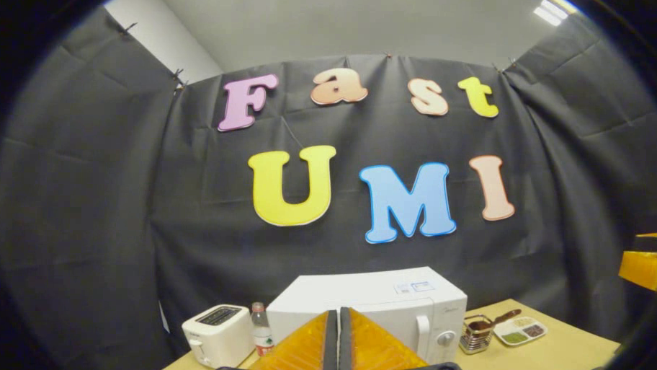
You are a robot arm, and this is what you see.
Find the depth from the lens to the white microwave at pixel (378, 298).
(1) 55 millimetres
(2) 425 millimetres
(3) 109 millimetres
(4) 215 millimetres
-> (2) 425 millimetres
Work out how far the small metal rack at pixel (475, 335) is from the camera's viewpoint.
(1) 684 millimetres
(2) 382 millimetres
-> (2) 382 millimetres
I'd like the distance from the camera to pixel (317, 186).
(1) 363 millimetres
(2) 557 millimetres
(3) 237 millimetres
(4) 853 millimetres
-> (4) 853 millimetres
